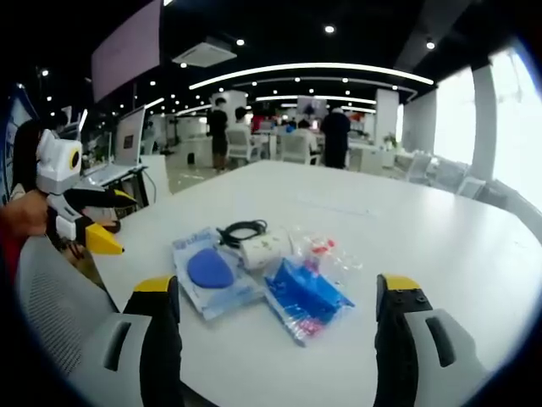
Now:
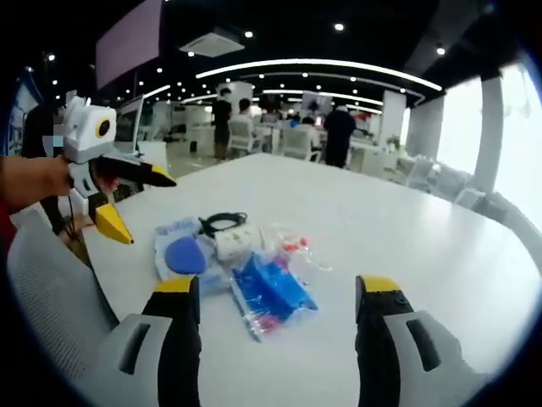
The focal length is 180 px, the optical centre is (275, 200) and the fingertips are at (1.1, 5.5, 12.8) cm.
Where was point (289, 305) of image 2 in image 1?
[331, 305]
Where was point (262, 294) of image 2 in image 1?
[298, 299]
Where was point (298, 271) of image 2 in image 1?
[328, 272]
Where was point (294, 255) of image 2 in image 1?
[323, 257]
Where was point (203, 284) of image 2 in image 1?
[235, 296]
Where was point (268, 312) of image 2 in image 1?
[307, 316]
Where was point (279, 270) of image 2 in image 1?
[310, 273]
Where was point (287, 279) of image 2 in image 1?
[319, 281]
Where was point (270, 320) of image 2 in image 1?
[312, 324]
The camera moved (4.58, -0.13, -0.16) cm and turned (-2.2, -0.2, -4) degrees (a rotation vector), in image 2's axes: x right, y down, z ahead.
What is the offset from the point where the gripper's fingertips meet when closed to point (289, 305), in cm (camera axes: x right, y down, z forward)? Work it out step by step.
In image 1: (331, 305)
Lens distortion: too large to triangulate
Estimated depth ≈ 19.9 cm
Right of the camera ≈ 1.8 cm
Down from the camera ≈ 13.4 cm
From the fingertips = (right, down, depth) − fingertips = (1.8, 13.4, 19.9) − (1.1, 5.5, 12.8) = (0.7, 7.9, 7.1) cm
Would closing now pinch that exact spot? no
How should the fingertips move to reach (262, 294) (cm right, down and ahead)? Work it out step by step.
In image 1: (298, 299)
Lens distortion: too large to triangulate
Estimated depth ≈ 24.6 cm
Right of the camera ≈ -2.0 cm
Down from the camera ≈ 14.3 cm
From the fingertips = (right, down, depth) − fingertips = (-2.0, 14.3, 24.6) − (1.1, 5.5, 12.8) = (-3.1, 8.8, 11.8) cm
Would closing now pinch that exact spot? no
